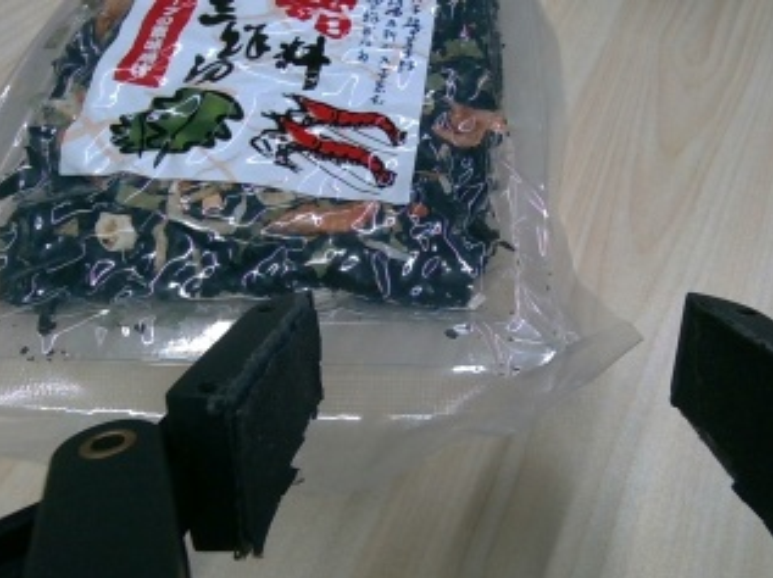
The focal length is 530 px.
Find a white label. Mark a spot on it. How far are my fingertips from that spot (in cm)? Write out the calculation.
Where the fingertips would meet: at (496, 328), depth: about 11.4 cm
White label: at (254, 81), depth: about 16.5 cm
Ahead = object depth - fingertip depth = 16.5 - 11.4 = 5.1 cm
Right of the fingertips: about -7.1 cm
Down from the fingertips: about -7.4 cm
Total distance = sqrt(ahead^2 + right^2 + down^2) = sqrt(5.1^2 + (-7.1)^2 + (-7.4)^2) = 11.5 cm
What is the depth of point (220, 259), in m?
0.14
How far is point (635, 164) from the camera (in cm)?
18.1
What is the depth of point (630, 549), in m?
0.13
